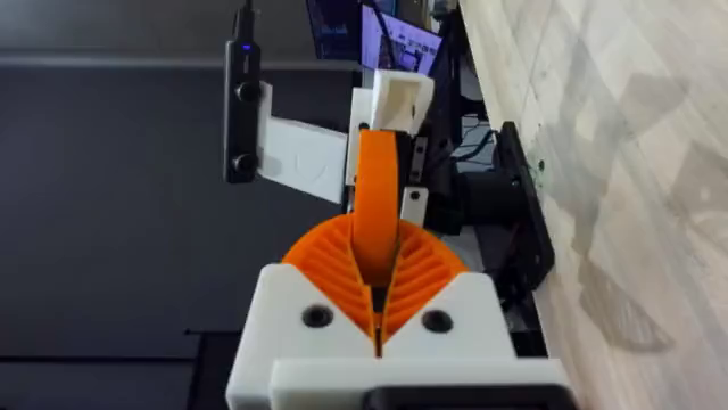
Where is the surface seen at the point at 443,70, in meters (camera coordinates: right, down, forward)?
(0.166, -0.289, 0.930)

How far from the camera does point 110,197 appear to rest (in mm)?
2751

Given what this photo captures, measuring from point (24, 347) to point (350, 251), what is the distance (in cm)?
291.6

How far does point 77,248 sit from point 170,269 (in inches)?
24.84

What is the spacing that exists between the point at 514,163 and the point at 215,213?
2.487 m

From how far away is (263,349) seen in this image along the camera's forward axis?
0.095 metres

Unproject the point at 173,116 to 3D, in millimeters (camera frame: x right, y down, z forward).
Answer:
(-1470, -620, 3129)

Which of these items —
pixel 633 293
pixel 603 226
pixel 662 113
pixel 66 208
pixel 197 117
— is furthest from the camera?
pixel 197 117

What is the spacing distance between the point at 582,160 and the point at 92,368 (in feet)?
8.571

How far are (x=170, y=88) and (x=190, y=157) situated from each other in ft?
2.538

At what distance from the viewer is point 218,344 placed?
1.882 meters

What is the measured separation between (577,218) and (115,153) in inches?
129.14

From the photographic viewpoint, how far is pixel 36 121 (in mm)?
3146

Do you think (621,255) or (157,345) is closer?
(621,255)

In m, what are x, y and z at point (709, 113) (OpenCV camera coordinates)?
(0.177, -0.045, 0.216)

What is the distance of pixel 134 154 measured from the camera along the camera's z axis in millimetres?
2945

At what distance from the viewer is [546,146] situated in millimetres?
415

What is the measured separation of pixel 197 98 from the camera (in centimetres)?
323.3

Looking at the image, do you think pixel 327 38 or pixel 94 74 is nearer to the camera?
pixel 327 38

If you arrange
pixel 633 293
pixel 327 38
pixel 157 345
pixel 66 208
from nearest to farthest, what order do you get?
pixel 633 293, pixel 327 38, pixel 157 345, pixel 66 208

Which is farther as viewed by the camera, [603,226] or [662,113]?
[603,226]

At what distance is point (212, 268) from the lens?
2460mm

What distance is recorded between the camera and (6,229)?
2646 mm
